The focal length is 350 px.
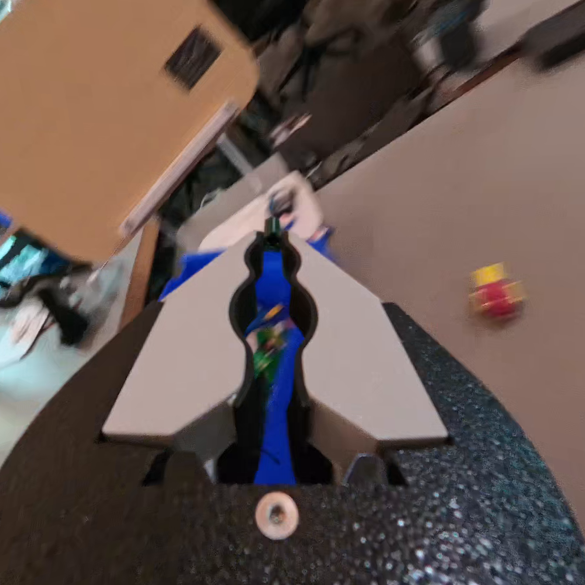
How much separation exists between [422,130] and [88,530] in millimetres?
504

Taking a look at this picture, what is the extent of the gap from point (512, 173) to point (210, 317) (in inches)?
14.45

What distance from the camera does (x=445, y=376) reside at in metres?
0.08

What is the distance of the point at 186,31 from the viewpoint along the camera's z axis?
39.2cm

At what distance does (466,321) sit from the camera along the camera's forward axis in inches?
11.93

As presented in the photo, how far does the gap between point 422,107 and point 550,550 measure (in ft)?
1.72

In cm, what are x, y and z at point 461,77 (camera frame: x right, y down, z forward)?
(21.8, -28.0, 45.4)

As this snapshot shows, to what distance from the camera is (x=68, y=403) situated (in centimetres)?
6.8

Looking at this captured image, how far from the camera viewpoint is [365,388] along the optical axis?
75 millimetres

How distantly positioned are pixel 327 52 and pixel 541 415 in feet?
8.34

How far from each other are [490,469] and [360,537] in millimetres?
27

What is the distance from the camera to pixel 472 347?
29.0cm

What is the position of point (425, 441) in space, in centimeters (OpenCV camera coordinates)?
(2.4, 2.6, 6.7)

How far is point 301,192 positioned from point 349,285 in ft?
1.47

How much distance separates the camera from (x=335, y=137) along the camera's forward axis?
563mm

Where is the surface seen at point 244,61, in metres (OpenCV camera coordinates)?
(-0.061, -0.292, 0.423)

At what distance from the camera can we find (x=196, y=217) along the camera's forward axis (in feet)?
2.31

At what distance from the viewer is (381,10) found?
229.4 centimetres
